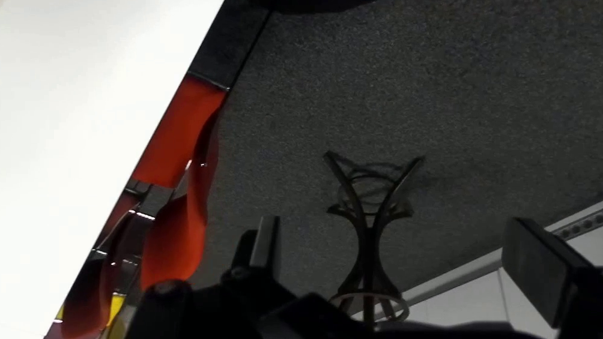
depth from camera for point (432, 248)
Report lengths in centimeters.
Around 207.1 cm
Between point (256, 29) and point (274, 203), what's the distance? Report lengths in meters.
Around 0.878 m
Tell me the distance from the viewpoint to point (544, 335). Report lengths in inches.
Around 61.2 in
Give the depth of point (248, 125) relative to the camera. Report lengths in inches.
Around 62.4 in
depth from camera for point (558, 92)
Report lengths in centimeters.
Around 131.5 cm
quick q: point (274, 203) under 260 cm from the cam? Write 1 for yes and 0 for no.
1
